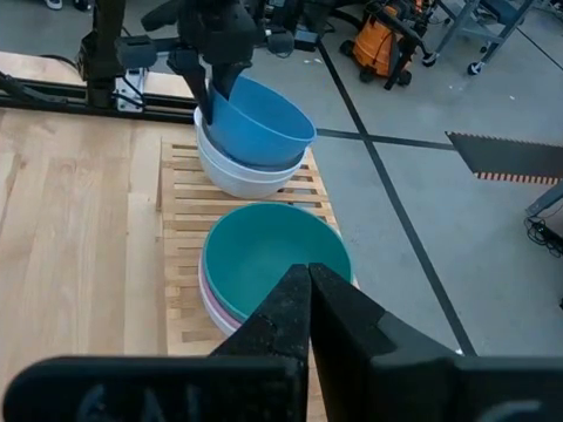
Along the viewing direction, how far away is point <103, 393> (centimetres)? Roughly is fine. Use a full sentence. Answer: Looking through the camera, point <103, 393> is about 4 cm away.
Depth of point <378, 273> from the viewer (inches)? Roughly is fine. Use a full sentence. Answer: The depth of point <378, 273> is 74 in.
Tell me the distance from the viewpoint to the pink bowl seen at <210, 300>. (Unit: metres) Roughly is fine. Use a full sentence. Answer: From the viewpoint of this photo, the pink bowl seen at <210, 300> is 0.36 m away.
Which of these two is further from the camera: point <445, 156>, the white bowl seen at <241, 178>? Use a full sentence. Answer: Of point <445, 156> and the white bowl seen at <241, 178>, the one with the larger depth is point <445, 156>.
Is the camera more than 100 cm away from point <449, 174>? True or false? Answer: True
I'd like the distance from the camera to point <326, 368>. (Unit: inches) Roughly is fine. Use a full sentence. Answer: Point <326, 368> has a depth from the camera of 3 in.
